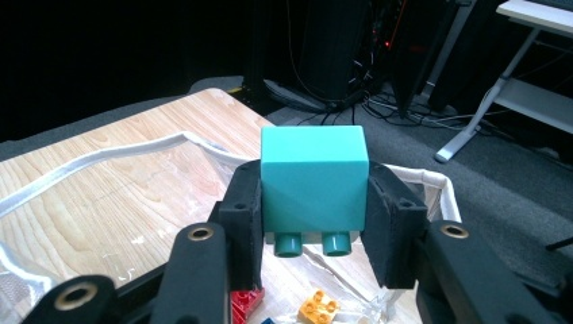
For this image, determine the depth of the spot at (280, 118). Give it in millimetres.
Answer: 1690
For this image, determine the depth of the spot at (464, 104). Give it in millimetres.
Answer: 1833
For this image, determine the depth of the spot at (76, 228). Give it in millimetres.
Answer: 355
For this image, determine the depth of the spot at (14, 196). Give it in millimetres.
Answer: 216
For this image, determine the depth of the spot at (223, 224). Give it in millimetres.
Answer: 72
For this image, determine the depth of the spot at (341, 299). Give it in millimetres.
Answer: 325
